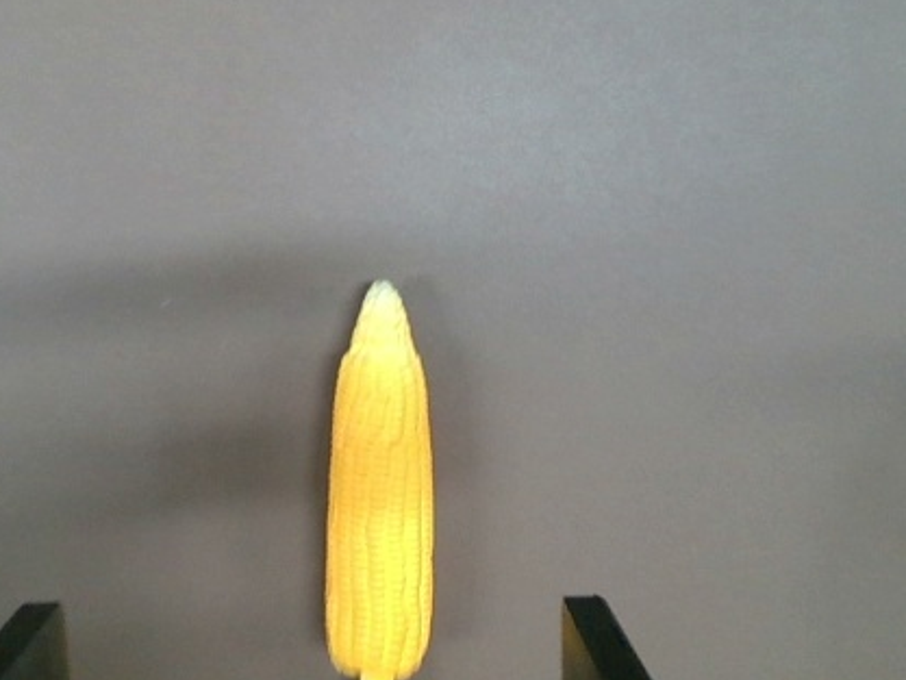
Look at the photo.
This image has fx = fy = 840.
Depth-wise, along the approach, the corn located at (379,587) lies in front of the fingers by 19.4 cm.
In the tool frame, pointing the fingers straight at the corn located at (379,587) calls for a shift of 1.5 cm to the right and 8.8 cm down.
